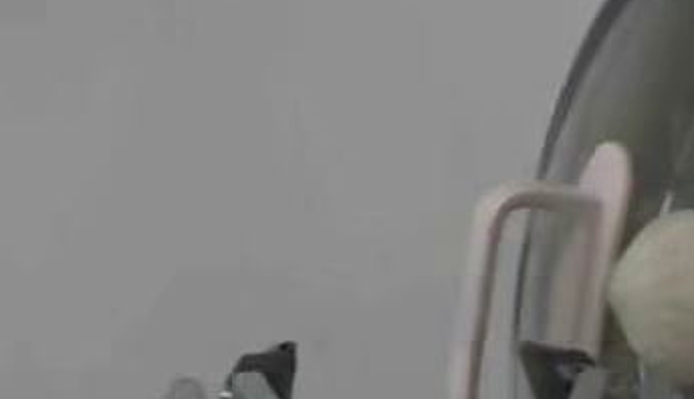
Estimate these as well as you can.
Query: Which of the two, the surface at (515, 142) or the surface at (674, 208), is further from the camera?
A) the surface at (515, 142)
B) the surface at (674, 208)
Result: A) the surface at (515, 142)
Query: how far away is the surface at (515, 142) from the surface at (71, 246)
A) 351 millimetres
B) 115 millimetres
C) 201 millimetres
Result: A) 351 millimetres
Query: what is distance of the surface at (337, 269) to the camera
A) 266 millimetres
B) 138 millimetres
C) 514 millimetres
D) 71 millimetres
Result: C) 514 millimetres
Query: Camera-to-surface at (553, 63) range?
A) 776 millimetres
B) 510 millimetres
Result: B) 510 millimetres
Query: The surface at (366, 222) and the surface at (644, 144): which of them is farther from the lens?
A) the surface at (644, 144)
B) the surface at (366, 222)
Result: B) the surface at (366, 222)
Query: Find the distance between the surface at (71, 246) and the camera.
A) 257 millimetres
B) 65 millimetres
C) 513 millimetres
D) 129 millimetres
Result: C) 513 millimetres
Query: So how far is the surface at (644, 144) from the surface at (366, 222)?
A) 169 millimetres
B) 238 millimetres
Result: B) 238 millimetres
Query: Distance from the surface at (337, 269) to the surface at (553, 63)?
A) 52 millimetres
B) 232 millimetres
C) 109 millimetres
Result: B) 232 millimetres
